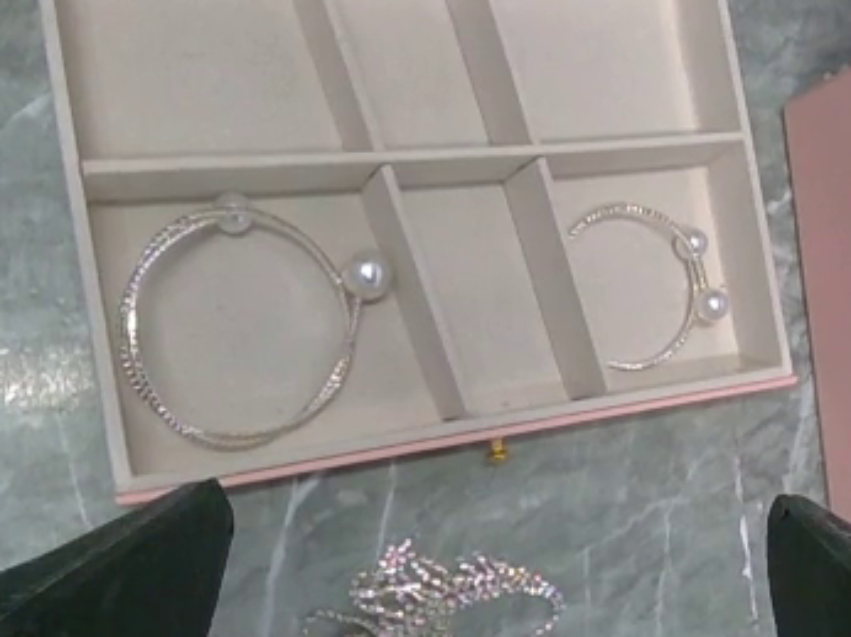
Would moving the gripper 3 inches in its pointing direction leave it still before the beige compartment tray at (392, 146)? yes
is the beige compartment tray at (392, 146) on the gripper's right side no
